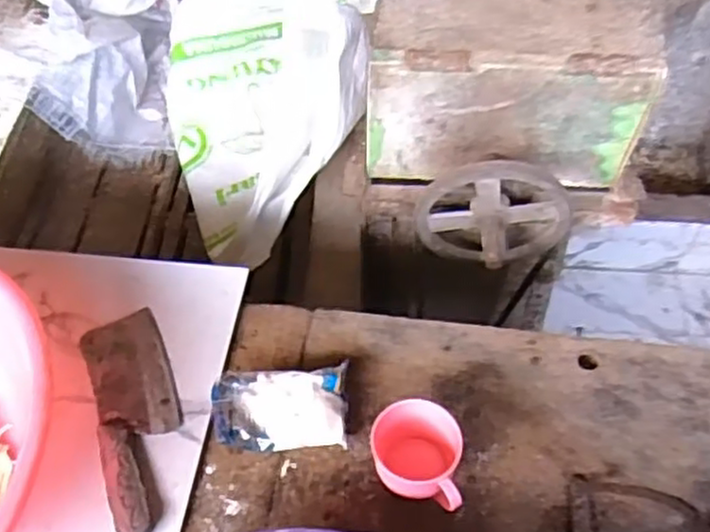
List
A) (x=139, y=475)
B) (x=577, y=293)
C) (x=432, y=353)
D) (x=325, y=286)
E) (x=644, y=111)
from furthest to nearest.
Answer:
(x=577, y=293) → (x=325, y=286) → (x=644, y=111) → (x=432, y=353) → (x=139, y=475)

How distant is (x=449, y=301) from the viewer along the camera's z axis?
1.199 m

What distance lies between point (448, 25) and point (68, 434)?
654 mm

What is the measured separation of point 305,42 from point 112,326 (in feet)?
2.098

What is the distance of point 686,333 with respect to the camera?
5.581 ft

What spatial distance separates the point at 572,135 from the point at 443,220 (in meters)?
0.201

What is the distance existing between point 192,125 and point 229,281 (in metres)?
0.565

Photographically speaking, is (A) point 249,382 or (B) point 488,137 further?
(B) point 488,137

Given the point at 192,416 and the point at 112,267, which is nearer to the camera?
the point at 192,416

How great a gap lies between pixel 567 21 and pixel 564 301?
951 millimetres

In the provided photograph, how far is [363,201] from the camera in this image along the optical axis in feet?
3.635

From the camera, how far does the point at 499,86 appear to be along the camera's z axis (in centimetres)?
95.8

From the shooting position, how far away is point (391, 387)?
72.0 cm

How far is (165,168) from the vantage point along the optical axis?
56.24 inches

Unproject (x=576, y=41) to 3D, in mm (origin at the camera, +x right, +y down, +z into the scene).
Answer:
(260, -266, 913)

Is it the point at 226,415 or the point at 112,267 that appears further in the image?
the point at 112,267

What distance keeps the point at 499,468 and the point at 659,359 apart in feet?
0.659

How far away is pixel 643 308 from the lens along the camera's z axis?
1.767 meters

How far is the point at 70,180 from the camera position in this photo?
145.6 cm

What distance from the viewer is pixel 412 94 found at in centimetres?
97.0

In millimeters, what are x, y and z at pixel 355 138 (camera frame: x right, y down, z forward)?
(-3, -198, 1160)

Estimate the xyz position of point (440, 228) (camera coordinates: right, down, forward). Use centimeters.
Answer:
(11.8, -5.2, 105.6)

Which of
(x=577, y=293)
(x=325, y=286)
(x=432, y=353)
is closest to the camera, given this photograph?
(x=432, y=353)
